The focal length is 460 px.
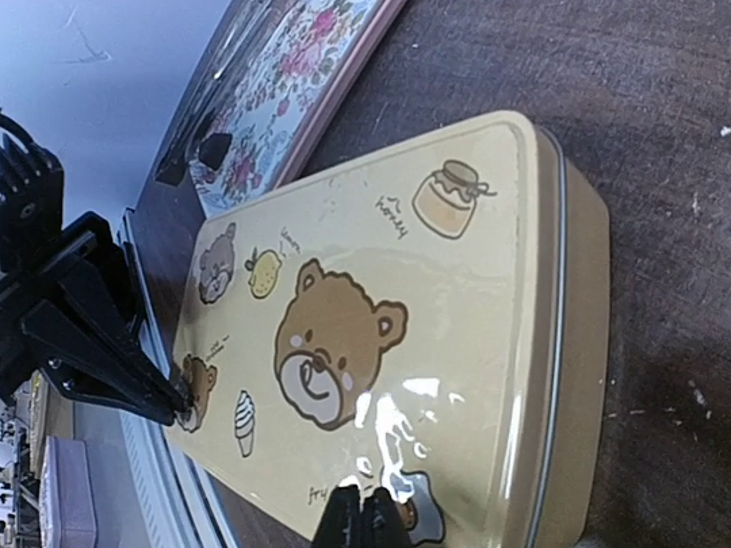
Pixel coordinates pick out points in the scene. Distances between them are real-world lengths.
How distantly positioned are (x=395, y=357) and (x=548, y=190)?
0.175 feet

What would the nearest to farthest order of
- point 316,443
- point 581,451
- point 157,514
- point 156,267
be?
point 581,451, point 316,443, point 157,514, point 156,267

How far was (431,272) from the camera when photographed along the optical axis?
0.109 metres

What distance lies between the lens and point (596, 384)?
10.9 centimetres

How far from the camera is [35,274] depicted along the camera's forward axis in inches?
6.94

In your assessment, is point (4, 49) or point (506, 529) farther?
point (4, 49)

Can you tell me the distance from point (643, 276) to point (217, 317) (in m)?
0.162

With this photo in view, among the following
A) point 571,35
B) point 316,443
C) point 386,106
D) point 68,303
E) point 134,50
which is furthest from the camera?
point 134,50

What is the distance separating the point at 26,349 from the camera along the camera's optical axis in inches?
6.75

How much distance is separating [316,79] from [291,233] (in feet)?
0.518

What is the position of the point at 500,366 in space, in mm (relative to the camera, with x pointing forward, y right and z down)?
(88, 27, 19)

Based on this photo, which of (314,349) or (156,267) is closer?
(314,349)

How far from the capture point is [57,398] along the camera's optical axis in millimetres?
688

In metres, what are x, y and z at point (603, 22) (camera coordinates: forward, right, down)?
(0.138, 0.089, -0.093)

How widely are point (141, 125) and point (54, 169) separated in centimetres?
59.0

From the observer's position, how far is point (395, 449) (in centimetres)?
10.3

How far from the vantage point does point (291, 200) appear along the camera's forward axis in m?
0.164

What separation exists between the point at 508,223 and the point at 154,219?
1.665 ft

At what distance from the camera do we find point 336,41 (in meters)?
0.268

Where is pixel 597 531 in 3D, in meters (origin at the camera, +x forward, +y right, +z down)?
(0.105, 0.066, 0.073)

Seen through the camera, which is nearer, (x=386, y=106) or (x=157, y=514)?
(x=386, y=106)

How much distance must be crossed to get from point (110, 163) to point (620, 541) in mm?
760

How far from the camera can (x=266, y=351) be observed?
0.155 meters
